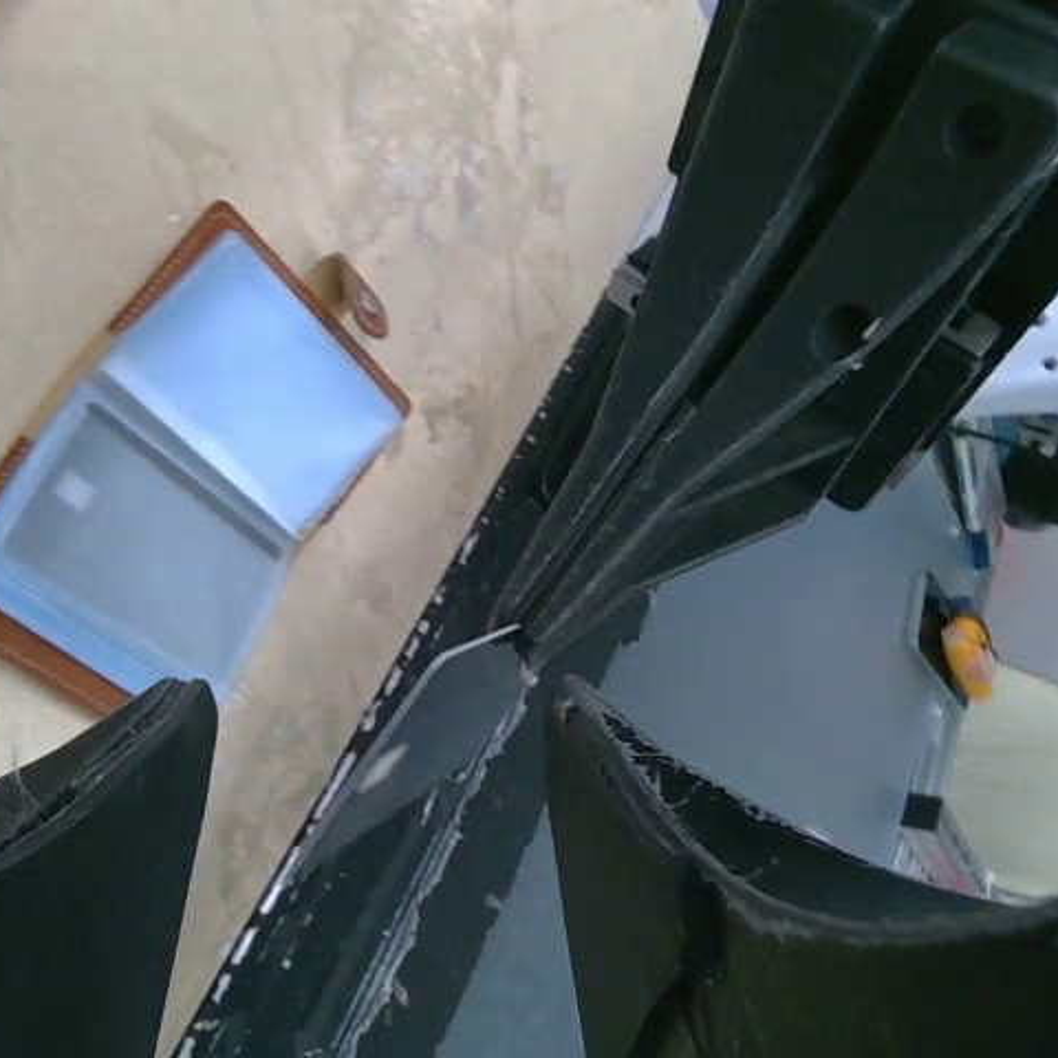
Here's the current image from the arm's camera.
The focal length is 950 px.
1. I'm wondering whether the wallet is less wide than 2.8 inches. Yes or no?
No
2. How long would the wallet be if I held it up to a ruler? Answer in inches. Tell me briefly.
Approximately 5.9 inches.
3. Camera distance of the wallet? Answer in inches. Tell me briefly.
Estimated at 12.3 inches.
